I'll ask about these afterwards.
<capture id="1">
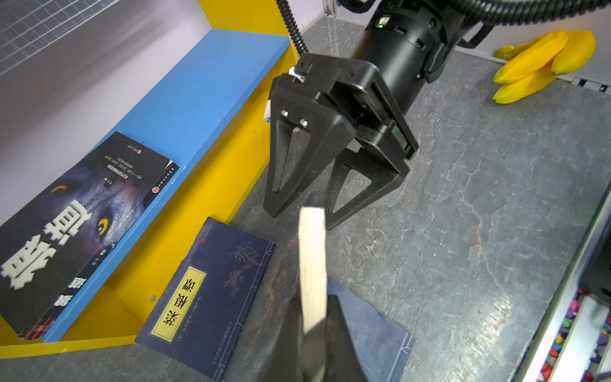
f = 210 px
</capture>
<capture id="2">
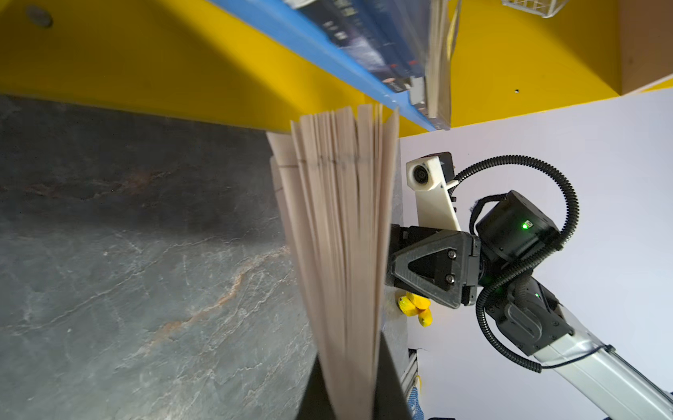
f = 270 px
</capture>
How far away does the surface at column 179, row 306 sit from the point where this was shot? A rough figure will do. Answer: 0.21 metres
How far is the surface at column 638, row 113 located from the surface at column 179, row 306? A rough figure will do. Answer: 0.97 metres
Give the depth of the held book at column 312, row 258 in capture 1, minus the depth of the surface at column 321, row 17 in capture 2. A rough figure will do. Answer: -0.03 metres
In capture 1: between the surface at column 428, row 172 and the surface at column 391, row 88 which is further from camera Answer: The surface at column 428, row 172
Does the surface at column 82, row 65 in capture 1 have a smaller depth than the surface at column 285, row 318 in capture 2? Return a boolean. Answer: False
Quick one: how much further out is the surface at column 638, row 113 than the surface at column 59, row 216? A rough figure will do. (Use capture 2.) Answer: 0.45 metres
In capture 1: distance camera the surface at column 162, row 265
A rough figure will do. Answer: 0.38 metres
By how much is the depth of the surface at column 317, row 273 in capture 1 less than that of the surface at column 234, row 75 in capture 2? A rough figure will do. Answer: 0.16 metres
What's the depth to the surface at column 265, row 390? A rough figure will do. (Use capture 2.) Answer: 0.28 metres
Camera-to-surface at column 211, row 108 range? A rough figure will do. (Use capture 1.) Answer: 0.33 metres
